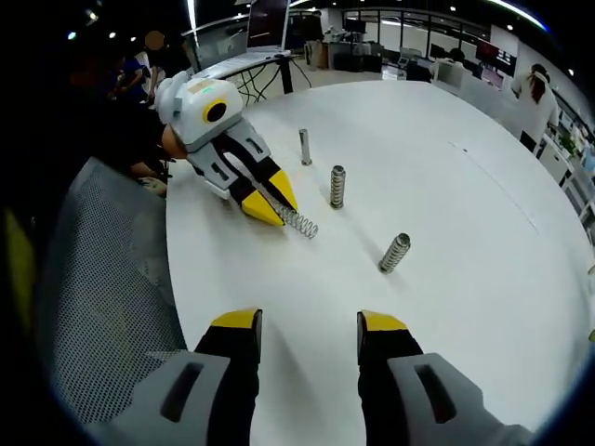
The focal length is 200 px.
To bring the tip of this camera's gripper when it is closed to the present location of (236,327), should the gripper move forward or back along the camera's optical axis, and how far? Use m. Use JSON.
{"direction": "back", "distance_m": 0.042}

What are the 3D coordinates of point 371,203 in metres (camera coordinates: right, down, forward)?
(0.085, -0.031, 0.243)

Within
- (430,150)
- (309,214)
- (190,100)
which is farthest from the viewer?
(430,150)

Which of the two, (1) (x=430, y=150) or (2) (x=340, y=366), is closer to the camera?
(2) (x=340, y=366)

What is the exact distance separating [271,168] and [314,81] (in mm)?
3807

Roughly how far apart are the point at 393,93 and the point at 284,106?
0.386m

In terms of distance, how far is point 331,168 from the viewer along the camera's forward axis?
28.7cm

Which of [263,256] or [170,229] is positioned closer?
[263,256]

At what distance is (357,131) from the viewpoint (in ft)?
1.146

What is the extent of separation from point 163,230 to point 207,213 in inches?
3.96

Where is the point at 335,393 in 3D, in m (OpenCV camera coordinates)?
(0.027, 0.148, 0.127)

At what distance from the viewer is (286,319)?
0.173 meters

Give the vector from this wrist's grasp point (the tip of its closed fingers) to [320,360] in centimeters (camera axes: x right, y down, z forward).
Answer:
(1.0, 5.9, 2.2)

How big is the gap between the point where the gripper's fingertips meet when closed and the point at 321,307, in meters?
0.055

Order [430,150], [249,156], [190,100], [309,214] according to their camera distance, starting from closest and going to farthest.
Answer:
1. [190,100]
2. [249,156]
3. [309,214]
4. [430,150]

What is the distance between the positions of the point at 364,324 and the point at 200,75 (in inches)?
28.21

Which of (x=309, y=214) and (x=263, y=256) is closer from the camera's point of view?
(x=263, y=256)

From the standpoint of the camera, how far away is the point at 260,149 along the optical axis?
20.7 centimetres

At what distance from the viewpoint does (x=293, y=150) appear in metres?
0.322

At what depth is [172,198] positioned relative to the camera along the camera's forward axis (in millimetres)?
291

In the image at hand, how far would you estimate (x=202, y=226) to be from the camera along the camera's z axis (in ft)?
0.808

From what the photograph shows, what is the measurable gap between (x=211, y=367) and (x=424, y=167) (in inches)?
14.17

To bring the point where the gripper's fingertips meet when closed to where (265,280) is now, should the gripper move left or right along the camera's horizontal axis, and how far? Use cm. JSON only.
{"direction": "left", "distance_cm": 4.5}

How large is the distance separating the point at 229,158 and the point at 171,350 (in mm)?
326

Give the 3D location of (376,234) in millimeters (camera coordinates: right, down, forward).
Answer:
(81, 9, 216)

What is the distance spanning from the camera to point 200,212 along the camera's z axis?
262mm

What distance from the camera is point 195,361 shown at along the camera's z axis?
54 mm
